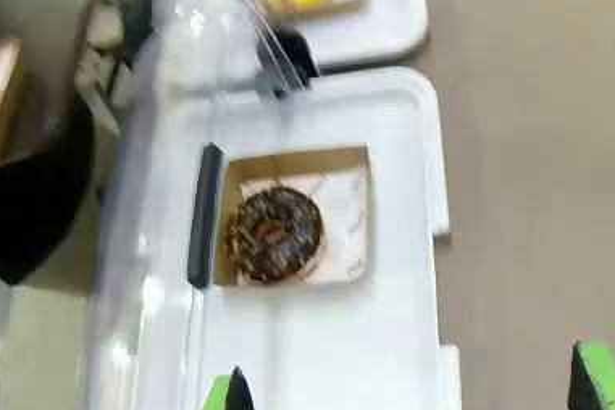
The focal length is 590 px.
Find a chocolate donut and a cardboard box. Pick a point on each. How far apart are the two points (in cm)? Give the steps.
Chocolate donut: pixel (273, 233), depth ≈ 52.1 cm
Cardboard box: pixel (331, 176), depth ≈ 55.9 cm
Gap across the image ≈ 7.3 cm
Depth gap = 55.9 - 52.1 = 3.8 cm
Straight-line distance = √(gap across the image² + depth gap²) = √(7.3² + 3.8²) = 8.2 cm
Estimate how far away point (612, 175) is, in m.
0.51
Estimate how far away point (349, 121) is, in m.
0.58
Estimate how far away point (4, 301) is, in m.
1.66
